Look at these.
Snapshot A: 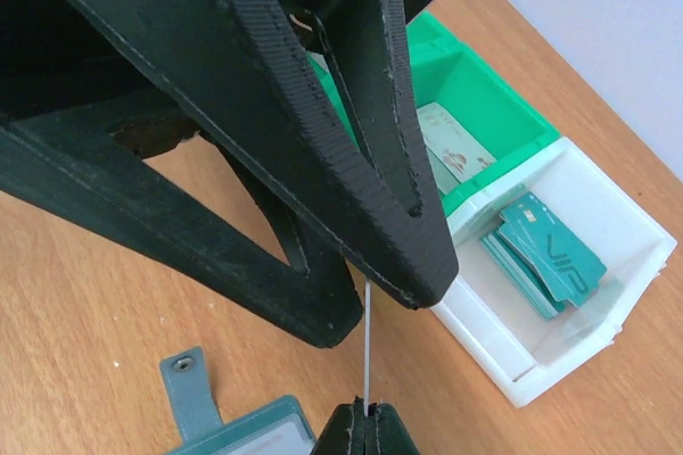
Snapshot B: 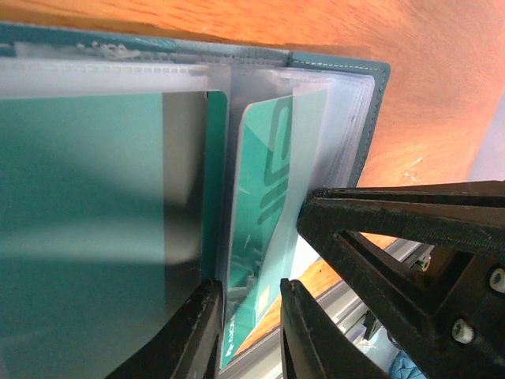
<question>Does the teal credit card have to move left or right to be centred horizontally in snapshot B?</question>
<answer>Right</answer>
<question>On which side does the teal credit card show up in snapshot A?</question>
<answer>Right</answer>
